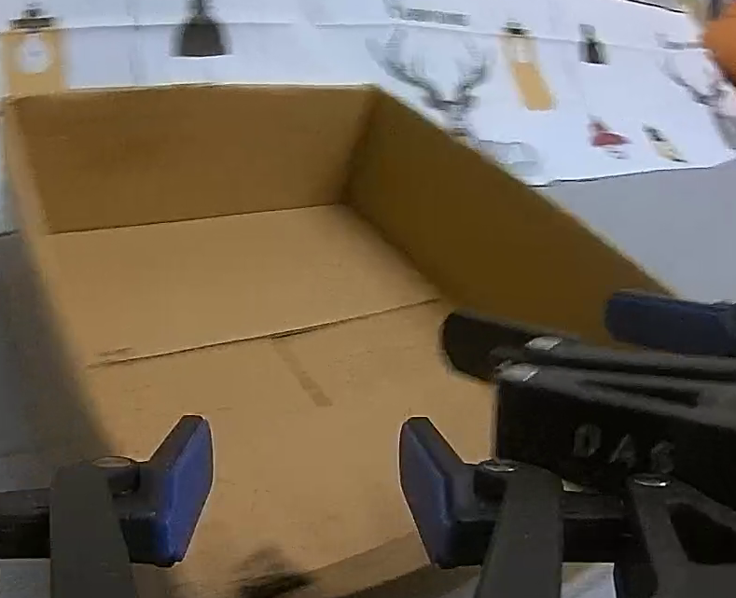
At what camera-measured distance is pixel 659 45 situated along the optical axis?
43.00 inches

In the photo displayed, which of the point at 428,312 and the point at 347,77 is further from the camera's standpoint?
the point at 347,77

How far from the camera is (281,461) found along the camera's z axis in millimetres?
334

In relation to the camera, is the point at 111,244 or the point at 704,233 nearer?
the point at 111,244

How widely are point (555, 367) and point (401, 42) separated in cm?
68.9

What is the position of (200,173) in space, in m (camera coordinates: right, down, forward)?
(-0.116, -0.087, 0.468)

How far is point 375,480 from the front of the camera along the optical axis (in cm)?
33.8

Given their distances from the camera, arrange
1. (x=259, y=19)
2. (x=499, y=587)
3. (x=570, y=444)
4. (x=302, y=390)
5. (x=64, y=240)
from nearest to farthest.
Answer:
(x=499, y=587) → (x=570, y=444) → (x=302, y=390) → (x=64, y=240) → (x=259, y=19)

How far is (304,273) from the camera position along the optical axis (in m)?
0.466

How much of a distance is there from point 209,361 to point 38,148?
171mm

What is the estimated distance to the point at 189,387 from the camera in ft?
1.176

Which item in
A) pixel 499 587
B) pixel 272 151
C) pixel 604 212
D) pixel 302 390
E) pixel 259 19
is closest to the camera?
pixel 499 587

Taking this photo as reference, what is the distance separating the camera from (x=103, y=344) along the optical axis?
366 millimetres

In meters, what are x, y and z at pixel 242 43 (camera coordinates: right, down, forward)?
(-0.124, -0.257, 0.660)

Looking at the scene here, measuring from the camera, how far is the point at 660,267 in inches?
26.45

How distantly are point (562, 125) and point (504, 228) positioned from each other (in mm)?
510

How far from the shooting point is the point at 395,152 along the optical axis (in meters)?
0.506

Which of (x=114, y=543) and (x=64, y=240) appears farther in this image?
(x=64, y=240)

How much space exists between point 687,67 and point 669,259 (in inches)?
24.33

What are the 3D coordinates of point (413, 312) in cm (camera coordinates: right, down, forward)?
(3.0, 0.9, 45.9)

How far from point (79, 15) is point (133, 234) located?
10.19 inches

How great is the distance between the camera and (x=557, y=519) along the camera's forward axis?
86mm

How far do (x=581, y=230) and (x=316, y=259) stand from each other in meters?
0.186
